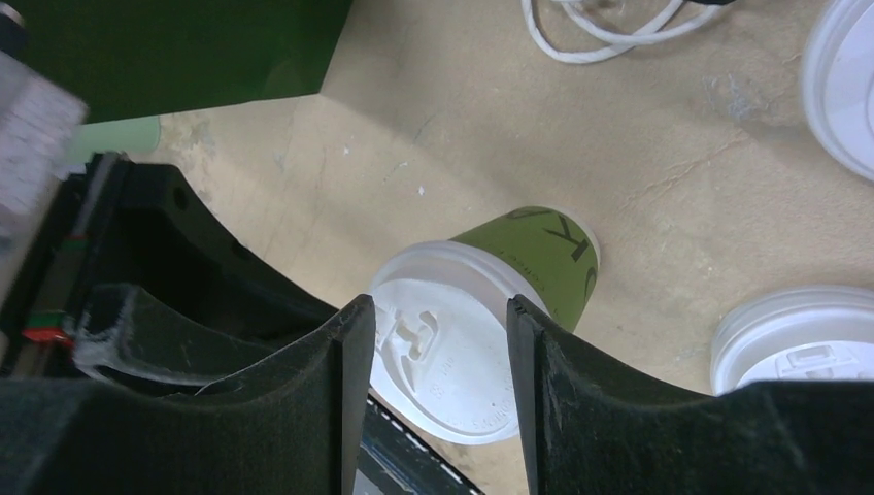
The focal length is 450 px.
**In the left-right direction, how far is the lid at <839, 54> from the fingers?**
Right by 12.8 centimetres.

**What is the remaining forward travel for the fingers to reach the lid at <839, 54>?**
5.7 centimetres.

